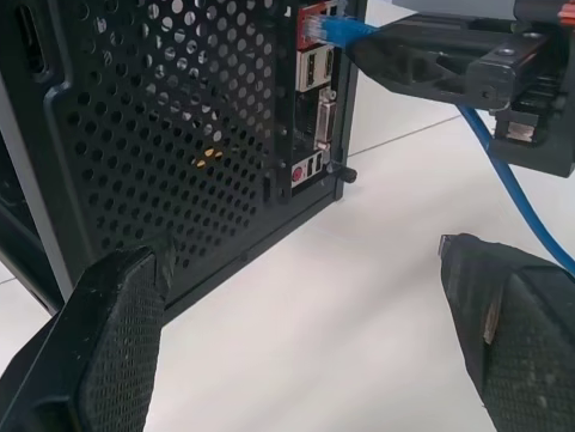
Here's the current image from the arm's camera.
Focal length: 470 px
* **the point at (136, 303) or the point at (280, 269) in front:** point at (136, 303)
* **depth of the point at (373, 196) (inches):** 13
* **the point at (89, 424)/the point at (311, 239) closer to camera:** point at (89, 424)
